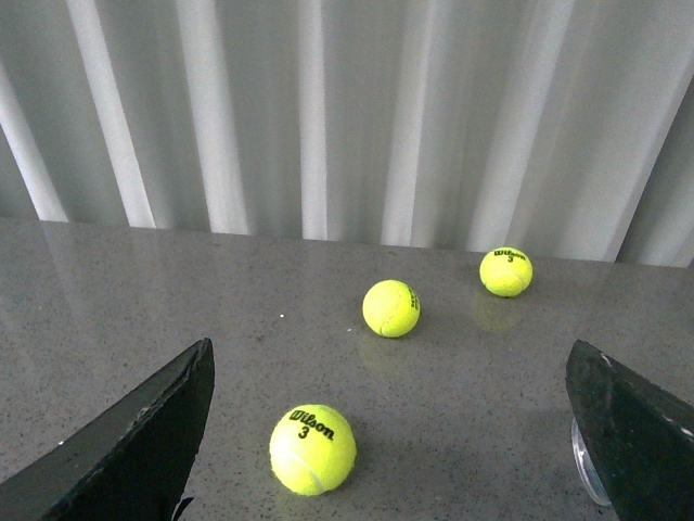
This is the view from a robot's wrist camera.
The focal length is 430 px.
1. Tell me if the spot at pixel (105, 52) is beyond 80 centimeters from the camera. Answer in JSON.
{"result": false}
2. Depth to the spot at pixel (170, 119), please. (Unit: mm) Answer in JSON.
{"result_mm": 651}
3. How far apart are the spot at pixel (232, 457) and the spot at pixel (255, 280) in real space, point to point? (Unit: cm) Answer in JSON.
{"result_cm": 27.8}
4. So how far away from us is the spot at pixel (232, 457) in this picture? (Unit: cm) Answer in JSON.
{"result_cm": 37.0}
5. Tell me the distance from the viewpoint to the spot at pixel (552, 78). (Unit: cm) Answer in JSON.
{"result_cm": 56.3}
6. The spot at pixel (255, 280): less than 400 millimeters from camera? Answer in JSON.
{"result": false}
